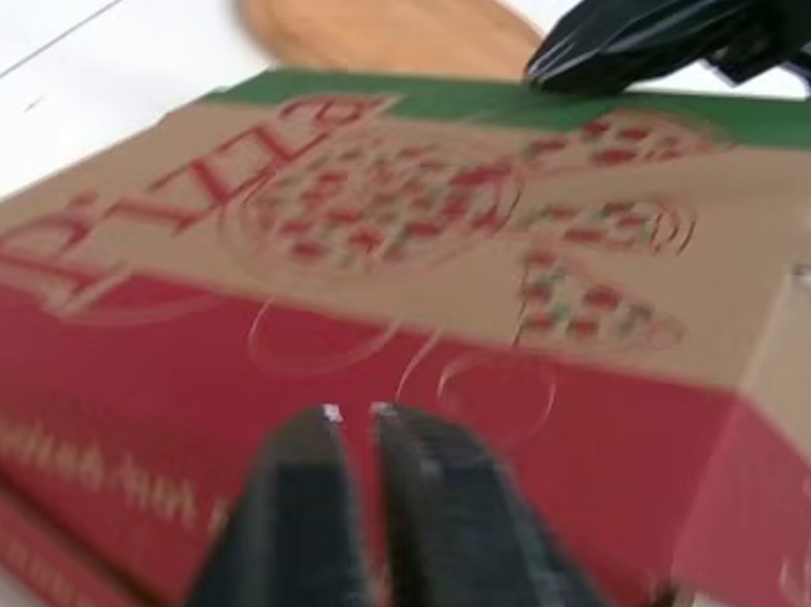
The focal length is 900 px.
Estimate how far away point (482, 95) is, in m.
0.288
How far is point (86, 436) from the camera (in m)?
0.178
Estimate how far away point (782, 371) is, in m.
0.154
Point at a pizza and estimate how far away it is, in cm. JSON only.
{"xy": [378, 201], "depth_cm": 23.3}
